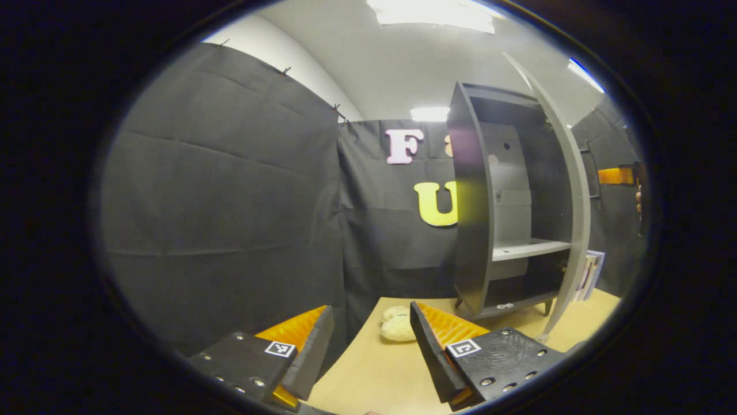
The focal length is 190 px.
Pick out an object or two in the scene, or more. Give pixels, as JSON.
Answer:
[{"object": "dark cabinet", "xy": [506, 202]}, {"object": "fuzzy cream plush", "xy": [395, 327]}, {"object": "wooden table", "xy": [374, 374]}]

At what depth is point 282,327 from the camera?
87mm
